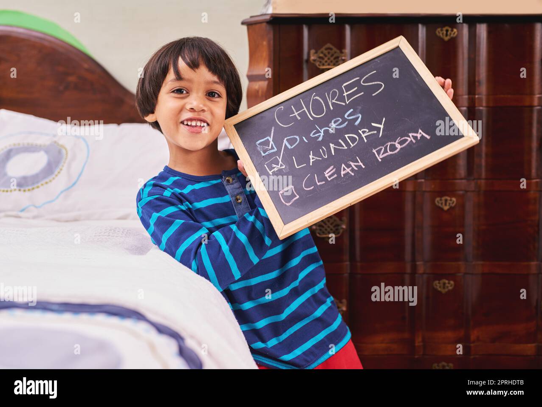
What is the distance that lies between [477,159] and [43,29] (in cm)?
190

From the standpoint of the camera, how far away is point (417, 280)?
1535mm

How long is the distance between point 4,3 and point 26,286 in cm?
193

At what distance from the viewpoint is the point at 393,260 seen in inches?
60.0

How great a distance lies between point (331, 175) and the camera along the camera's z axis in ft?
3.09

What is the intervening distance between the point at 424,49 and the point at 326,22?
12.7 inches

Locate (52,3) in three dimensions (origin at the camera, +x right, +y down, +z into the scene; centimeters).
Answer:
(-98, -90, 208)

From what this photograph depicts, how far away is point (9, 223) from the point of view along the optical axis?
1390 mm

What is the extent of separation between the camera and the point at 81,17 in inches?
81.5

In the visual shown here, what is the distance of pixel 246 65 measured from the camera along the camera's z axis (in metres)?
2.08

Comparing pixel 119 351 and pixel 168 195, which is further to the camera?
pixel 168 195

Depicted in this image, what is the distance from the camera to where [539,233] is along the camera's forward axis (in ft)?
4.98

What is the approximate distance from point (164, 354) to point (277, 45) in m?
1.10

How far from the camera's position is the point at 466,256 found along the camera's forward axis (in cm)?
153

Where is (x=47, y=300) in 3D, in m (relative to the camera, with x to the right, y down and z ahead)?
(-0.32, 0.14, 0.66)

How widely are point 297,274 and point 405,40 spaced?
0.56 m

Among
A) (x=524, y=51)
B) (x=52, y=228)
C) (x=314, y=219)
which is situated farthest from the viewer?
(x=524, y=51)

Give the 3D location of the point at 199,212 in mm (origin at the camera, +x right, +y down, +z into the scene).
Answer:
(-146, 18, 951)

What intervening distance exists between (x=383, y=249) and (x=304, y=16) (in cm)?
77

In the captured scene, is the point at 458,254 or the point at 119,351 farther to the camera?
the point at 458,254

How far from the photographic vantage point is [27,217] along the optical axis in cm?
148

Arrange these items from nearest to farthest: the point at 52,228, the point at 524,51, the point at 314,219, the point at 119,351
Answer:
the point at 119,351 < the point at 314,219 < the point at 52,228 < the point at 524,51

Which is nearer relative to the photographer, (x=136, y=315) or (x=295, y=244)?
(x=136, y=315)
